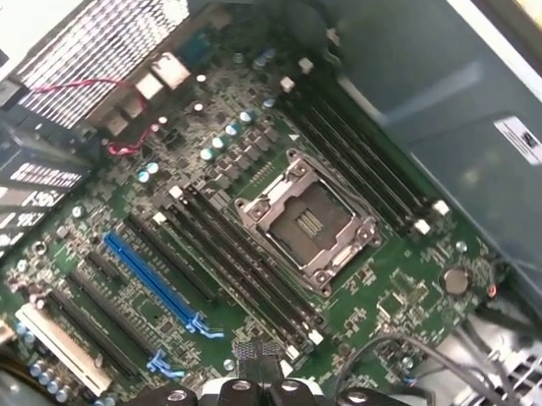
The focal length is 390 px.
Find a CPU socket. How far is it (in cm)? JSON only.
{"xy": [308, 219], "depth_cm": 30.4}
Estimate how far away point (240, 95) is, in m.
0.303
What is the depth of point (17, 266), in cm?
29.7
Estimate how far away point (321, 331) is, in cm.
29.1
